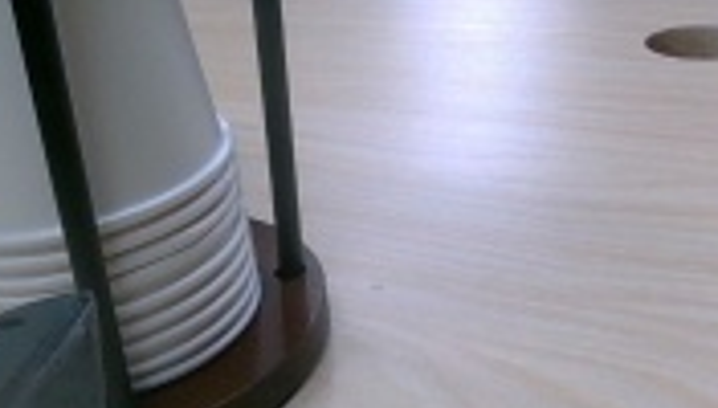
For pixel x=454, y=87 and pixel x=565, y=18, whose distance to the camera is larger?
Pixel x=565, y=18
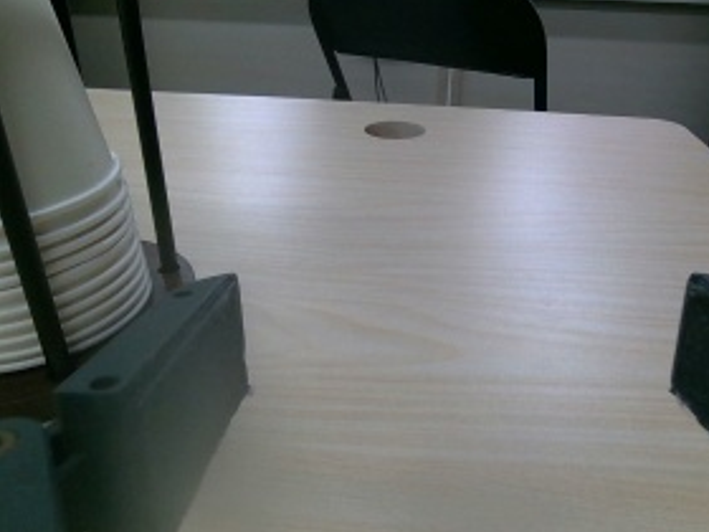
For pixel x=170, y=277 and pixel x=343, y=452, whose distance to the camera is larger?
Pixel x=170, y=277
